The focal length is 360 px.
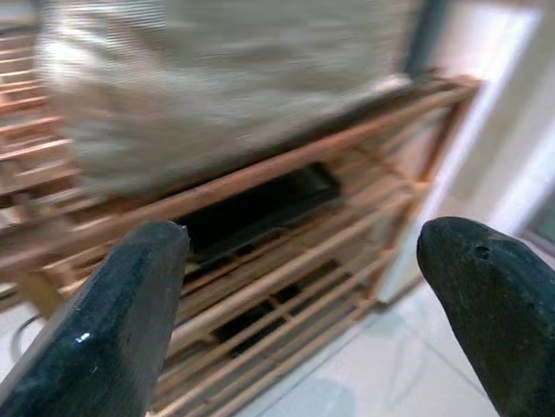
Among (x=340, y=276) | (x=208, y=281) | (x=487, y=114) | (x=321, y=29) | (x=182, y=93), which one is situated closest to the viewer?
(x=182, y=93)

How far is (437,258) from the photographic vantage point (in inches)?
3.60

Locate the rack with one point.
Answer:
(298,275)

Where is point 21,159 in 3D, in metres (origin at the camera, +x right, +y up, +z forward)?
(-0.218, 0.042, 0.308)

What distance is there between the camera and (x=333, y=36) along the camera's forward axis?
1.031 ft

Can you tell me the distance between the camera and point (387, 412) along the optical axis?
794mm

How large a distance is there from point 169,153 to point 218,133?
43 millimetres

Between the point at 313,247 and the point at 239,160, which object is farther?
the point at 313,247

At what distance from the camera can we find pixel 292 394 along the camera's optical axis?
80.6 centimetres

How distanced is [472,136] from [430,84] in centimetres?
12.4

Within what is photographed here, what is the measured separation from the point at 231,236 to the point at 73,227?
235 mm

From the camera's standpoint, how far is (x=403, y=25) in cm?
38.0

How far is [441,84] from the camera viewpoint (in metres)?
0.533

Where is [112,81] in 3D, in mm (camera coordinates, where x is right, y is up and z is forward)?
(-101, 78, 220)

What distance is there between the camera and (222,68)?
0.860ft

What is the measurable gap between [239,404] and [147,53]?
74.4 centimetres

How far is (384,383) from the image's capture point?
836 mm

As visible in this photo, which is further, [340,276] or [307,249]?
[340,276]
